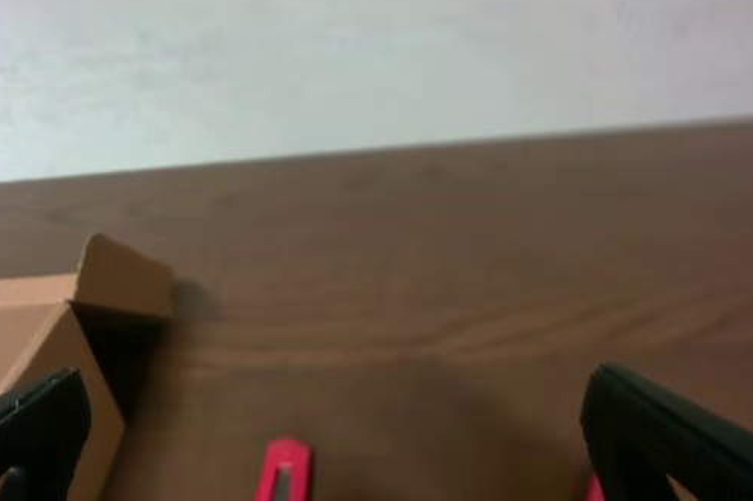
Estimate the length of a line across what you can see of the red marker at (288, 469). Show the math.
Physical span ≈ 2.5 cm
Opposite edges: (262, 469), (310, 469)
Apparent span = 310 - 262 = 48 px
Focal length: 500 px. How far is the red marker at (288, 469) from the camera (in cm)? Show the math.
Distance = focal length × physical span / apparent span = 500 × 2.5 / 48 = 26.0 cm
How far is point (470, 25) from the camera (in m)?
0.53
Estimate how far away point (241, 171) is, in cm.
59.9
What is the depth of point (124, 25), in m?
0.53
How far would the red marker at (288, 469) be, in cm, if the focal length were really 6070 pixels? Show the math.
Distance = focal length × physical span / apparent span = 6070 × 2.5 / 48 = 316.1 cm
